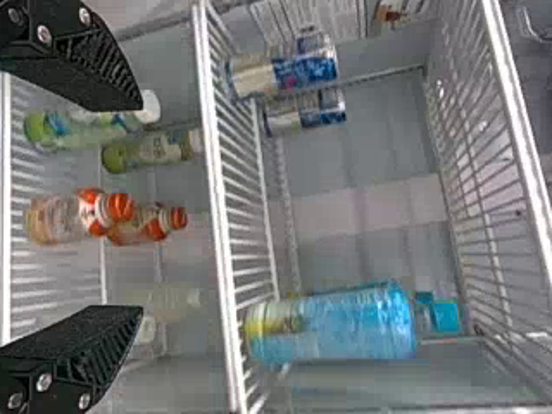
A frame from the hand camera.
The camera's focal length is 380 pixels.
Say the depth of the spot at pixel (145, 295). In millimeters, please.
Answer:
About 602 millimeters.
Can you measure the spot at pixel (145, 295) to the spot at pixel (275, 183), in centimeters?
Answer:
I'd say 29.4 centimeters.
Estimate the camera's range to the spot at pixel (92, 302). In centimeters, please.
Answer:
Around 57.6 centimeters.
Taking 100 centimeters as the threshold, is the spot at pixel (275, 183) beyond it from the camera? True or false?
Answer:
false
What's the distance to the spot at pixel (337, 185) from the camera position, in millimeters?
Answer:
It's about 701 millimeters away.
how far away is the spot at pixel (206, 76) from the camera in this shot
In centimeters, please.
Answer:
The depth is 39.6 centimeters.
